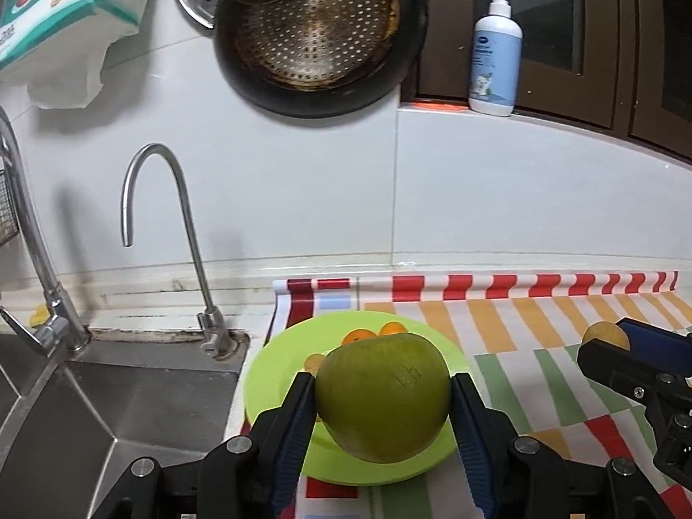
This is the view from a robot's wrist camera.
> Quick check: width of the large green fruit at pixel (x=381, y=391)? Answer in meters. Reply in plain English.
The span of the large green fruit at pixel (x=381, y=391) from edge to edge is 0.043m.
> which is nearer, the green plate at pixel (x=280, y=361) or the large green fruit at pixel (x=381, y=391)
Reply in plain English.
Comparing the green plate at pixel (x=280, y=361) and the large green fruit at pixel (x=381, y=391), the smaller distance from the camera belongs to the large green fruit.
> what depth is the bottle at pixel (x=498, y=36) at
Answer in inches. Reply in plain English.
The distance between the lens and the bottle at pixel (x=498, y=36) is 11.6in.
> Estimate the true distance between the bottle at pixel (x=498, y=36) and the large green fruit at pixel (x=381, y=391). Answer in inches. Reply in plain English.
The Euclidean distance from the bottle at pixel (x=498, y=36) to the large green fruit at pixel (x=381, y=391) measures 16.0in.
